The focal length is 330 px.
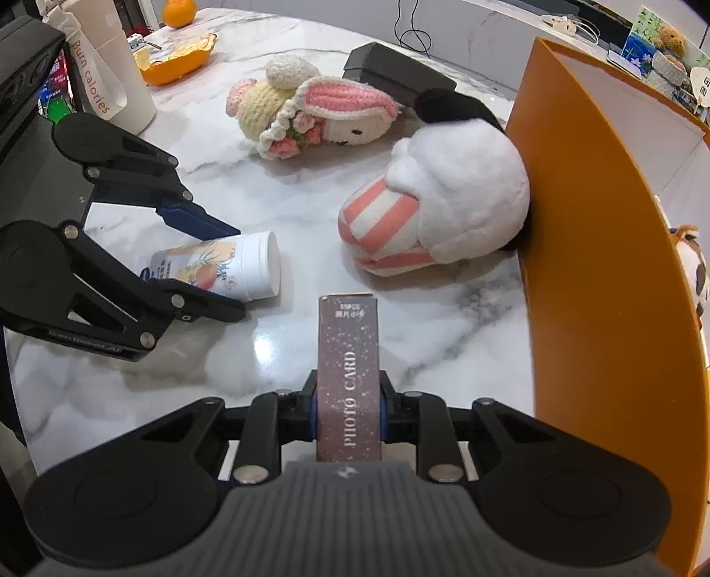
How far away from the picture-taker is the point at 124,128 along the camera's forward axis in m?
0.256

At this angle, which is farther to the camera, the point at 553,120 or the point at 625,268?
the point at 553,120

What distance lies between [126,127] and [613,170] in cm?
40.1

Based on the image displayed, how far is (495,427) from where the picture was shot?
70 mm

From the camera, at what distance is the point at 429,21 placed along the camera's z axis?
899mm

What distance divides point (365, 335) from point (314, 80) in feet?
0.538

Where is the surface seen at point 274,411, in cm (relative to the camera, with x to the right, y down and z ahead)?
(-2.0, 3.0, 8.5)

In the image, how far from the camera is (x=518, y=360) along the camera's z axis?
171 millimetres

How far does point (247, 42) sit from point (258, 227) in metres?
0.378

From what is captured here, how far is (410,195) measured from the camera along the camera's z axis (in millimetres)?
147

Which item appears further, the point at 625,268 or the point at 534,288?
the point at 534,288

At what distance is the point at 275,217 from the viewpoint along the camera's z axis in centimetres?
21.7

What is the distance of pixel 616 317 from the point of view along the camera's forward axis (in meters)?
0.098

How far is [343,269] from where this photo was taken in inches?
7.82

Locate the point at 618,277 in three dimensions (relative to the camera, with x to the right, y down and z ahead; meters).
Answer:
(0.104, -0.008, 0.097)

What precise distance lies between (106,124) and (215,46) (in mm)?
390

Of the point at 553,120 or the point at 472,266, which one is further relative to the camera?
the point at 472,266

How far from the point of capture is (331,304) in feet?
0.388

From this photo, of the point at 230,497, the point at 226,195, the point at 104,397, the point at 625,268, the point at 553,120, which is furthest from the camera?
the point at 226,195

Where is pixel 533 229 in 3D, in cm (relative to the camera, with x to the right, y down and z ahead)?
(11.1, -4.2, 17.6)

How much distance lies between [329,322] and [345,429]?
38 millimetres

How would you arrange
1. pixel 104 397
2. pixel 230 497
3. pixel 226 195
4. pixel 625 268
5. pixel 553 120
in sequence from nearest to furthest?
pixel 230 497
pixel 625 268
pixel 553 120
pixel 104 397
pixel 226 195

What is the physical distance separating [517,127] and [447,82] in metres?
0.061
